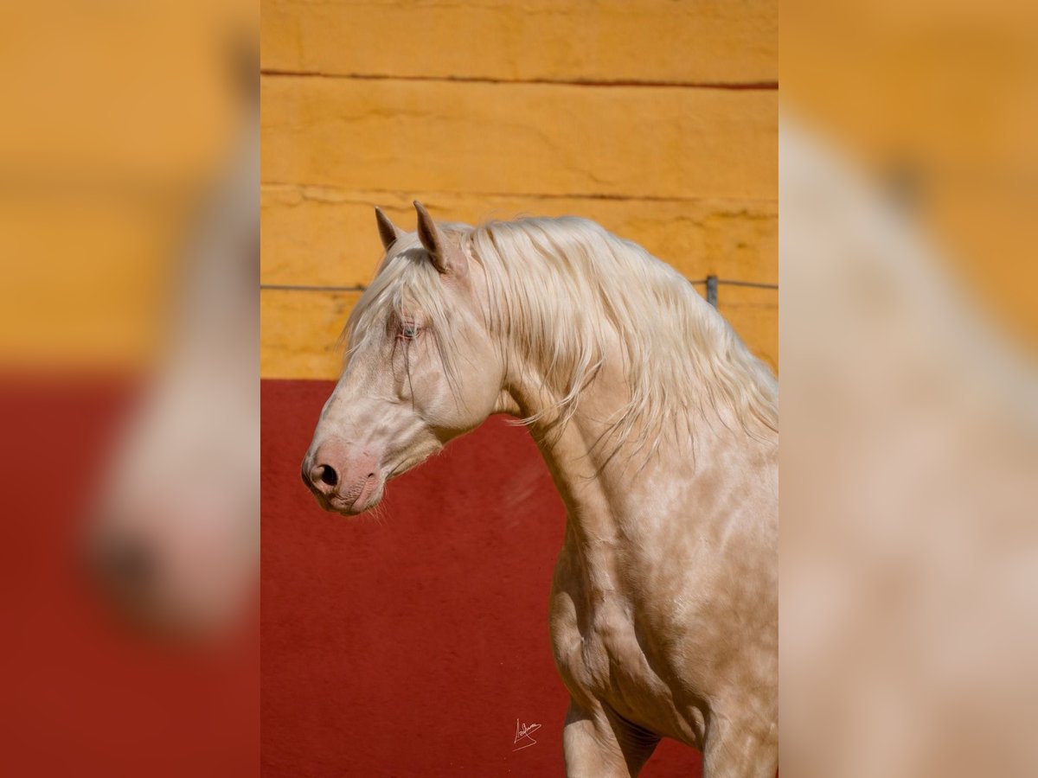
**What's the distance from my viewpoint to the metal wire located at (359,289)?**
about 445.9 cm

